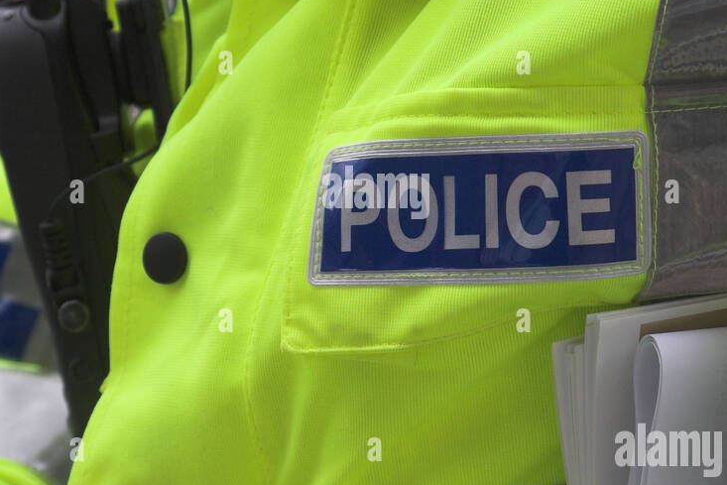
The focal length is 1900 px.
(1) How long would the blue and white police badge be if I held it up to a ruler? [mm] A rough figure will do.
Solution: 129 mm, roughly.
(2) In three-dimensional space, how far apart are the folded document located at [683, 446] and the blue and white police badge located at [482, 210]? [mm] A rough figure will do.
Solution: I get 120 mm.
